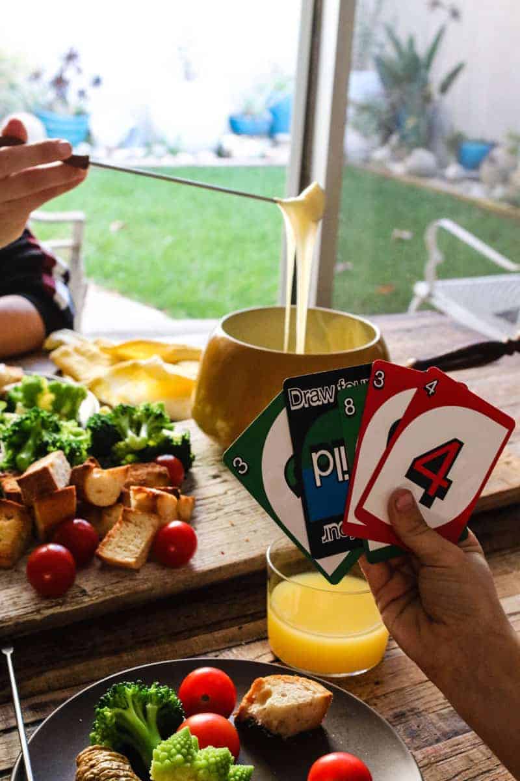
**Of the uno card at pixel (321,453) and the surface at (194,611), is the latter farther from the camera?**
yes

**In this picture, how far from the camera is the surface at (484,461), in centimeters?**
62.9 centimeters

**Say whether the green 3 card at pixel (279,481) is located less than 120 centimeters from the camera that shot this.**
yes

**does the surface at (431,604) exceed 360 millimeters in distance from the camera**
yes

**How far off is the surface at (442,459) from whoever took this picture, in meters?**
0.626 meters

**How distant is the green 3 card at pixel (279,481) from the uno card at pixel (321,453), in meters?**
0.026 meters

